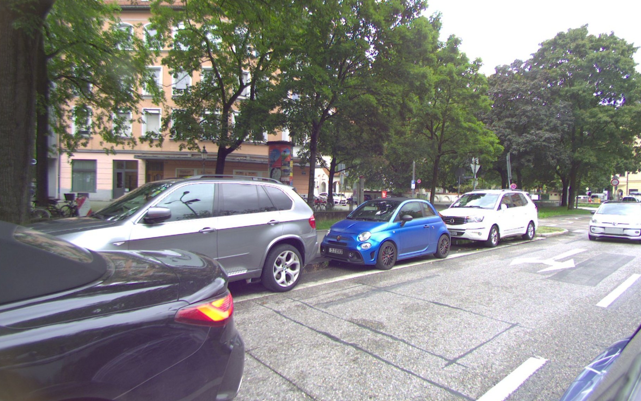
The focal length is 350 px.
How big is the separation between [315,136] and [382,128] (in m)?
3.08

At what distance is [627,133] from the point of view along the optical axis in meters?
29.6

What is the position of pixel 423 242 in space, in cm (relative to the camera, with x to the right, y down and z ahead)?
(239, 93, 813)

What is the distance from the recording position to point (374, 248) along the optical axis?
23.2 ft

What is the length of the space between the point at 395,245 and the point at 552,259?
13.9 feet

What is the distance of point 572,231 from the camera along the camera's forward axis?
15889mm

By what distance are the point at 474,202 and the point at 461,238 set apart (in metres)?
2.57

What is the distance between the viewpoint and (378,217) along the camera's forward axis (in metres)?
7.67

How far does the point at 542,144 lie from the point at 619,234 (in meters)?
17.9

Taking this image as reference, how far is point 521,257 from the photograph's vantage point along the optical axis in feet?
29.2

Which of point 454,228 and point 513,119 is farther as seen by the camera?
point 513,119

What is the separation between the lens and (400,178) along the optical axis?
1855 inches

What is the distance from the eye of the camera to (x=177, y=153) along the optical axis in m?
28.7

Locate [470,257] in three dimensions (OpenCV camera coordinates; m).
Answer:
(3.75, 1.37, 8.79)

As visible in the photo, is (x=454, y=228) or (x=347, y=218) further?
(x=454, y=228)

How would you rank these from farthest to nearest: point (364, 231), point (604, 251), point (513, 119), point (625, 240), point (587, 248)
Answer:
point (513, 119) > point (625, 240) > point (587, 248) > point (604, 251) > point (364, 231)

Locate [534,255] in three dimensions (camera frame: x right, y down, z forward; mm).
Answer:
(5648, 1394, 9313)

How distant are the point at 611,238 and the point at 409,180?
34.5 meters

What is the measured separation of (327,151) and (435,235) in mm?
9138

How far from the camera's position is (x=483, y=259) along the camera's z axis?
8516mm

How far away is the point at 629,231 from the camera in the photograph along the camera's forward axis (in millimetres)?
12239

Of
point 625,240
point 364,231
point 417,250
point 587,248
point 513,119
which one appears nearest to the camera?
point 364,231

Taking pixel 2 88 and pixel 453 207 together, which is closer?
pixel 2 88
